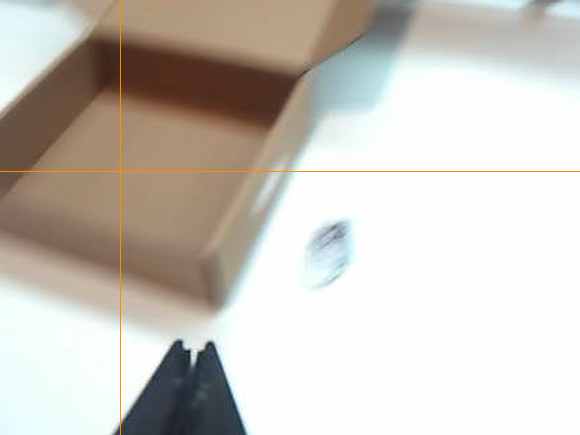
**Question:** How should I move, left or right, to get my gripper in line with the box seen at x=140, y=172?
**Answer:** left

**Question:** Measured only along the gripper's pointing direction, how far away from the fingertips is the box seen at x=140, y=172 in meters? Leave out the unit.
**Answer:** 0.333

